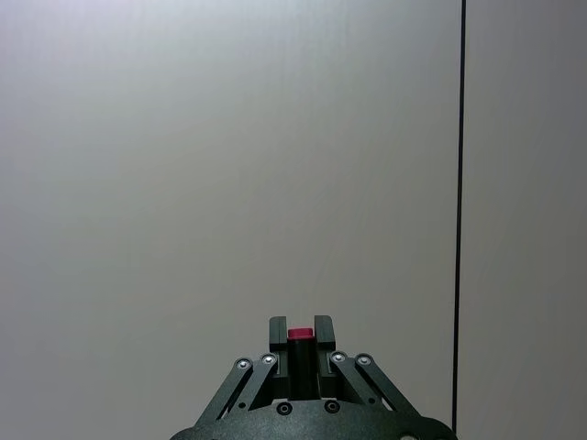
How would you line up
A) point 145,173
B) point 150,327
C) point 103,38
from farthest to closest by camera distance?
1. point 103,38
2. point 145,173
3. point 150,327

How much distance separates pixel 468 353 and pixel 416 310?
0.061m

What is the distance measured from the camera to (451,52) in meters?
0.389

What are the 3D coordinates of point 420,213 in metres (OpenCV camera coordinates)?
(0.134, -0.008, 0.375)

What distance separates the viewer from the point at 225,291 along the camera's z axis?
40.5 centimetres

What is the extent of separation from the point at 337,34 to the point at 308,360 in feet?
1.280

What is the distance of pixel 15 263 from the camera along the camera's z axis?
0.460 m

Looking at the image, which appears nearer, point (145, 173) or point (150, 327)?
point (150, 327)

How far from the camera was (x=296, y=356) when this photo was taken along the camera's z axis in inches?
5.71

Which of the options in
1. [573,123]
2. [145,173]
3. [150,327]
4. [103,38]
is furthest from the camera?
[103,38]

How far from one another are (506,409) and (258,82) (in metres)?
0.429

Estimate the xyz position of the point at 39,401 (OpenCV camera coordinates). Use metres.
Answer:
(-0.301, 0.218, 0.429)

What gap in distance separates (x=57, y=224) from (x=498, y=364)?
20.70 inches

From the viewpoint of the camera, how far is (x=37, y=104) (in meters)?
0.487

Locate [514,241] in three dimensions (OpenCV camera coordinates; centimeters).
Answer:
(21.8, 2.1, 35.1)

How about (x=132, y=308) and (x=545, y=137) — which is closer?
(x=545, y=137)

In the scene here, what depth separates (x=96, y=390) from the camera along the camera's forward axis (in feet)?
1.370

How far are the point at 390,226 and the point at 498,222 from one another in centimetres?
10.5

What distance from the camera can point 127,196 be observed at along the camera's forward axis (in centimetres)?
44.4

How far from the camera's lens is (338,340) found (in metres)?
0.373

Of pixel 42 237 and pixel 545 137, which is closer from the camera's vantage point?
pixel 545 137

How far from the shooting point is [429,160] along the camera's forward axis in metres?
0.380

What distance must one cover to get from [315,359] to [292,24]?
1.343ft
